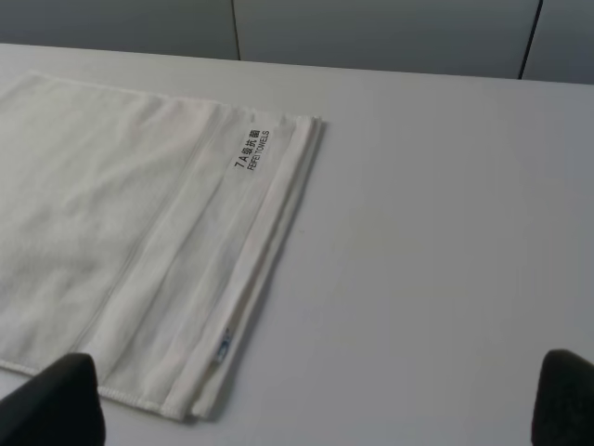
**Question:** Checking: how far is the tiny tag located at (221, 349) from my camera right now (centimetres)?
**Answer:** Approximately 41.3 centimetres.

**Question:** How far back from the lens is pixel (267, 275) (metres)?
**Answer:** Approximately 0.459 metres.

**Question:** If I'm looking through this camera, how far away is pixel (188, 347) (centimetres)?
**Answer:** Approximately 41.4 centimetres.

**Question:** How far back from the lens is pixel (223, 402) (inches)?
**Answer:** Approximately 15.3 inches.

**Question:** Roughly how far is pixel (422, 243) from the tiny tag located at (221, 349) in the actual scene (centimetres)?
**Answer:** Approximately 19.1 centimetres.

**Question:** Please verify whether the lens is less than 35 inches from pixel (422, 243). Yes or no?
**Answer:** Yes.

